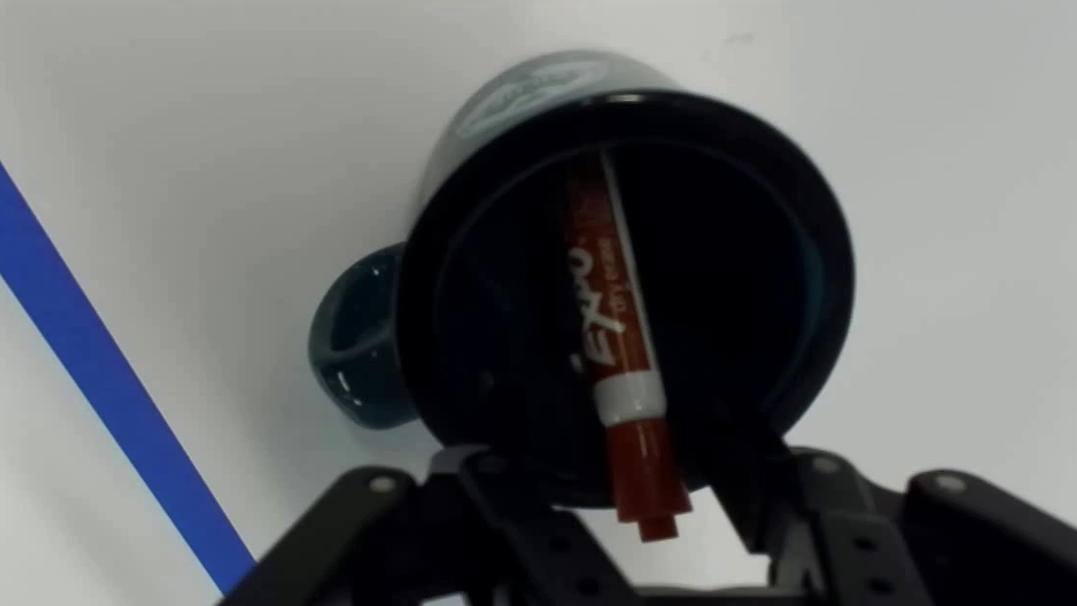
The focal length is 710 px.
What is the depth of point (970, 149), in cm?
22.8
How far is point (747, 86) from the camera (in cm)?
21.8
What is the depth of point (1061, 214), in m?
0.239
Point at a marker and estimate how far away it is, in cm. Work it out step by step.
Location: (609, 283)
Endpoints: (584, 357), (651, 342)
Apparent size = sqrt((651 - 584)**2 + (357 - 342)**2) = 69 px
Actual size ~ 1.6 cm
Depth = focal length * actual size / apparent size = 710 * 1.6 / 69 = 16.5 cm
